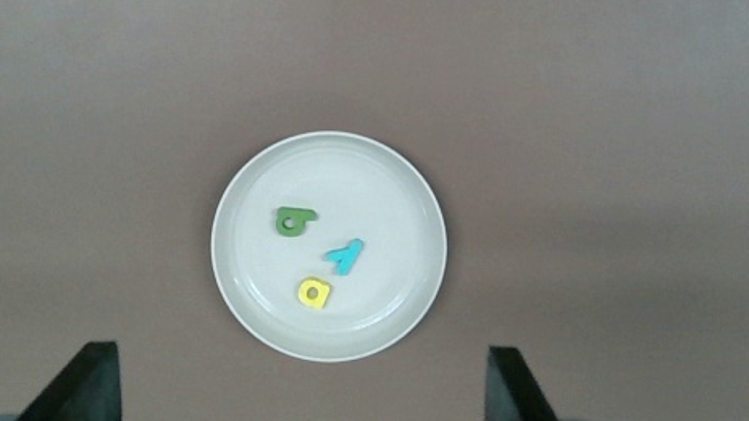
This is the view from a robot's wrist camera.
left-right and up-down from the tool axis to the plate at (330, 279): left 0.3 cm; down 11.3 cm
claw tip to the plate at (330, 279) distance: 39.0 cm
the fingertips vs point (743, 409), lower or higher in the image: higher
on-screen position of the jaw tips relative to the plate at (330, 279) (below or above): below
